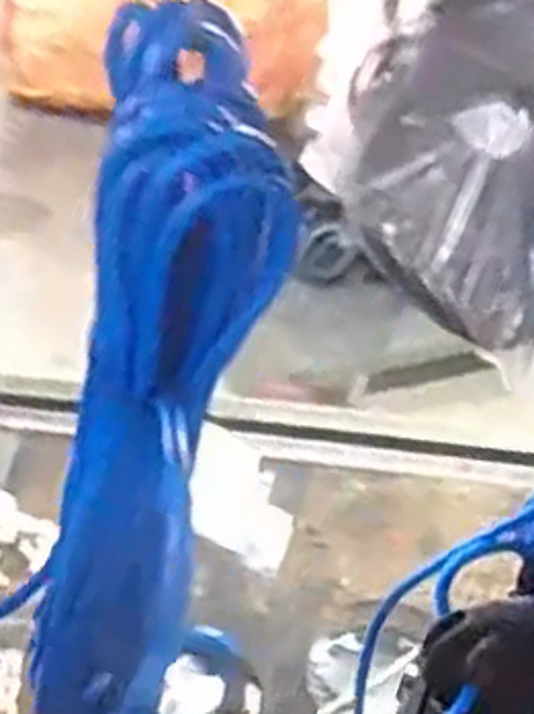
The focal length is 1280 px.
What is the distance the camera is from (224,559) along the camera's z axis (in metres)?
1.178

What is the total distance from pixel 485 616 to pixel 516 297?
0.254 meters

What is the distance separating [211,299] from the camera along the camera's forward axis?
1.523 feet

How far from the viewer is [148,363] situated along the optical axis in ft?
1.548

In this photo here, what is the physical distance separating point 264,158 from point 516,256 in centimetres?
9.0

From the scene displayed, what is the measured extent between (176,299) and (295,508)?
0.845m

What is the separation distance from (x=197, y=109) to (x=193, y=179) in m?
0.023

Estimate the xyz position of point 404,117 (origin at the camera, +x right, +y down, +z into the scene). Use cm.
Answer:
(4.3, -7.5, 41.5)

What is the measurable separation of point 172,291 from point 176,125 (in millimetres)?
60

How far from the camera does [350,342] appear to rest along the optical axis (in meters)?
2.811

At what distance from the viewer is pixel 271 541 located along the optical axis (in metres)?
1.190

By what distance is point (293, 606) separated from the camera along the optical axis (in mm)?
1160

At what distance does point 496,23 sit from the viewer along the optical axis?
1.420ft

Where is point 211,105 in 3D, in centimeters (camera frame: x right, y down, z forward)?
(-1.9, -8.4, 44.0)

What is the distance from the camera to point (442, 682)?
0.646 metres

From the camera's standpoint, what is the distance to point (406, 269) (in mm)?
422

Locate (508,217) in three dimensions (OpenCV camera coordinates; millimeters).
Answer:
(80, -46, 435)
